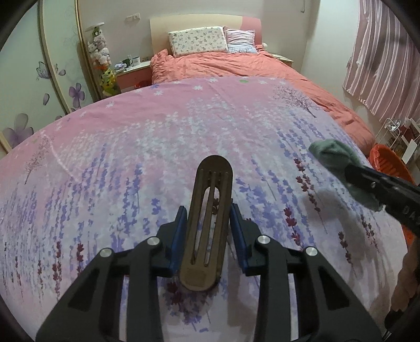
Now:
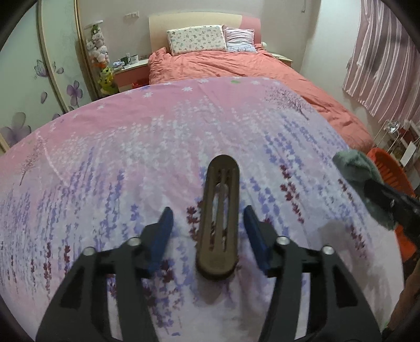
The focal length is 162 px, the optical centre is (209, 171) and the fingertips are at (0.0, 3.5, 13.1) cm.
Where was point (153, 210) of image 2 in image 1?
[176, 204]
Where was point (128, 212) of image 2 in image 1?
[149, 206]
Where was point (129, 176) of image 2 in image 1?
[147, 170]
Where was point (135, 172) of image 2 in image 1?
[154, 166]
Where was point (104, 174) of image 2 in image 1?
[120, 169]
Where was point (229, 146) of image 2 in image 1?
[245, 142]
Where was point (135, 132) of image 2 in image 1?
[150, 128]
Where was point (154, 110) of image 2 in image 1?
[167, 107]
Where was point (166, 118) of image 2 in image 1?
[180, 114]
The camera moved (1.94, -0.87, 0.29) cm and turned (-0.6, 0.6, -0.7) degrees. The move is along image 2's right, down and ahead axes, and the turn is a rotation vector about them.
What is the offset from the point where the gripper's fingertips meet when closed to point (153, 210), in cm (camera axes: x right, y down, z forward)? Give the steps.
Match in image 1: (176, 204)
Lens distortion: too large to triangulate
Depth by eye ≈ 13.8 cm
Right of the camera ≈ -5.0 cm
Down from the camera ≈ 3.5 cm
Offset = (right, down, depth) − fingertips = (-5.0, 3.5, 13.8) − (0.0, 3.5, 13.1) = (-5.0, 0.0, 0.7) cm
Is that point where the fingertips would close? maybe
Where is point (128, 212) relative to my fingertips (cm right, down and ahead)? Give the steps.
Match in image 1: (149, 206)
Lens distortion: too large to triangulate
Depth by eye ≈ 13.6 cm
Right of the camera ≈ -7.6 cm
Down from the camera ≈ 3.8 cm
Offset = (right, down, depth) − fingertips = (-7.6, 3.8, 13.6) − (0.0, 3.5, 13.1) = (-7.6, 0.3, 0.5) cm
Is that point where the fingertips would close? no
